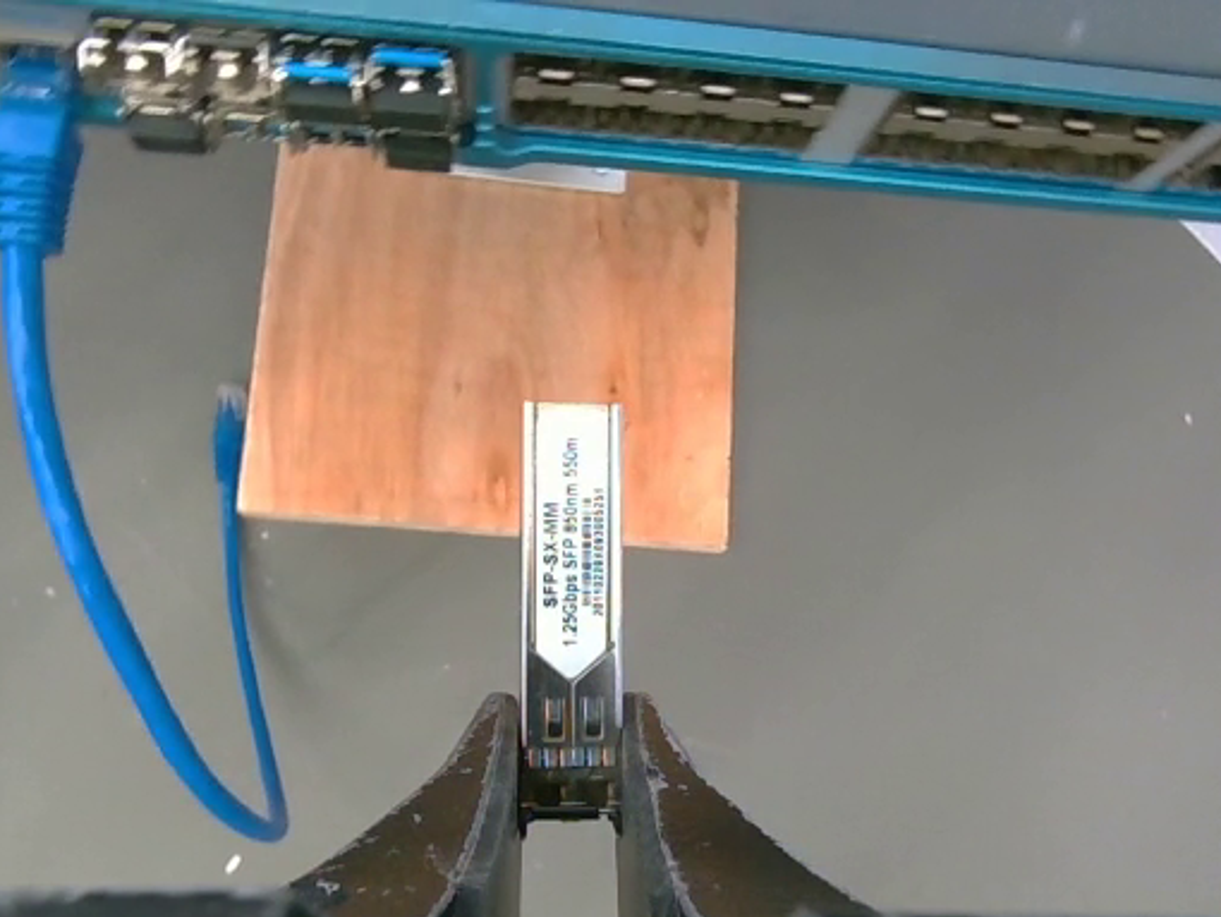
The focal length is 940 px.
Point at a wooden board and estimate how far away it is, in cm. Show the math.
Pixel: (427, 300)
Opposite edges: (258, 329), (731, 368)
Size in pixels = sqrt((731 - 258)^2 + (368 - 329)^2) = 475 px
Real size: about 22.0 cm
Distance from the camera = focal length * real size / size in pixels = 940 * 22.0 / 475 = 43.5 cm
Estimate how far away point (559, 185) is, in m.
0.449
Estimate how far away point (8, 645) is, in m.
0.397
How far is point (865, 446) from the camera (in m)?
0.466
